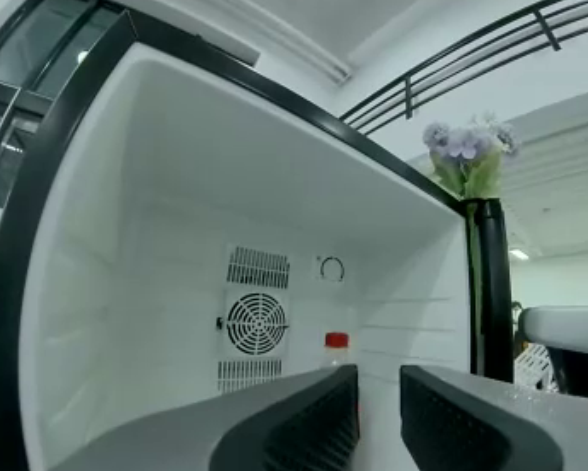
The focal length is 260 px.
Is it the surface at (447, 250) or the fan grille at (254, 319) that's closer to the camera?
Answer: surface at (447, 250)
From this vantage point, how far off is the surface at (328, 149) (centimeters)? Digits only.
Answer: 20.3
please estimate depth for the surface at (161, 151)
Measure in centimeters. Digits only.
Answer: 20.6
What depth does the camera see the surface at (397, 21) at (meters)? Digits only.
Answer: 2.936
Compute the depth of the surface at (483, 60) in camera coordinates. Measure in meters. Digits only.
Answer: 1.729
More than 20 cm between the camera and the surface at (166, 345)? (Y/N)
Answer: Y
